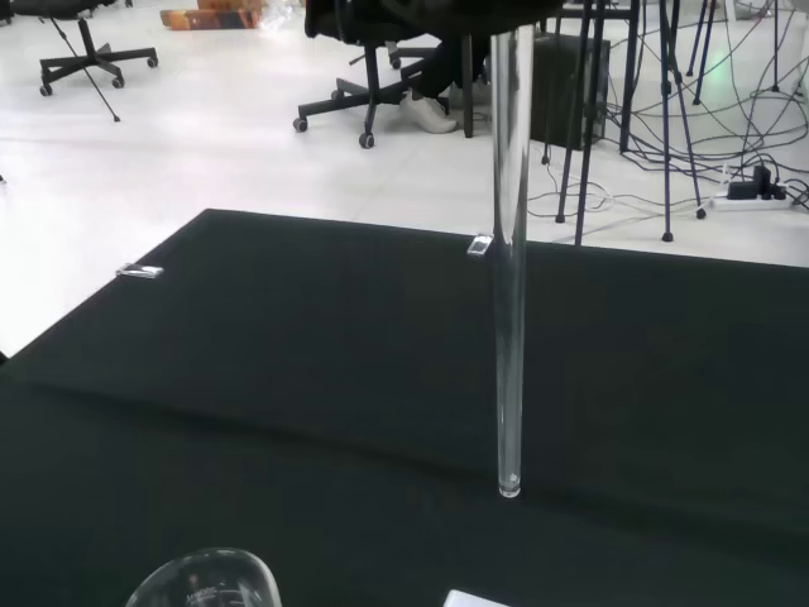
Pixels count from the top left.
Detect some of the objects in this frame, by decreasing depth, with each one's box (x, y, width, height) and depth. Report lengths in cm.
black computer case: [531, 34, 80, 116], 272.6 cm
black power adapter: [727, 164, 59, 36], 256.2 cm
white power strip: [710, 197, 83, 14], 253.3 cm

